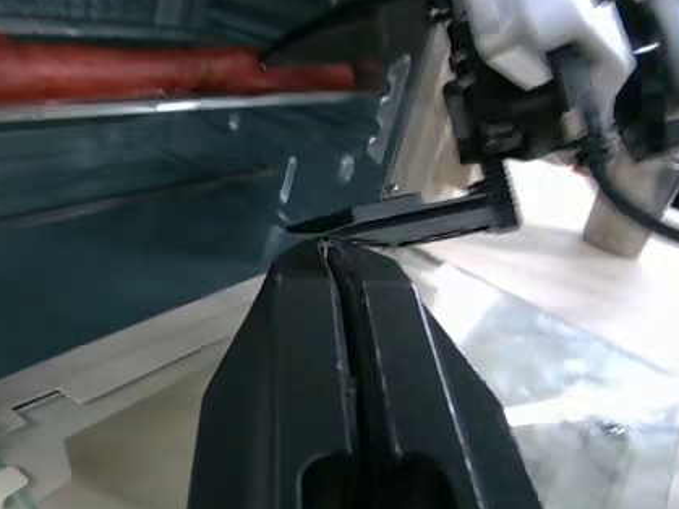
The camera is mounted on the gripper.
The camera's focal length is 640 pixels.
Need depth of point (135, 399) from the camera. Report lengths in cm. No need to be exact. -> 19 centimetres
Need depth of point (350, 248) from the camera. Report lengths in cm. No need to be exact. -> 9 centimetres
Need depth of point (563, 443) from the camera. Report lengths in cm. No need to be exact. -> 31 centimetres
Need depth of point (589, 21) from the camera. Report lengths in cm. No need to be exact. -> 17 centimetres
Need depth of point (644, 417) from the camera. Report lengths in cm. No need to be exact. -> 35 centimetres
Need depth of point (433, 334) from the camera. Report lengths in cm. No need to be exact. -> 7 centimetres
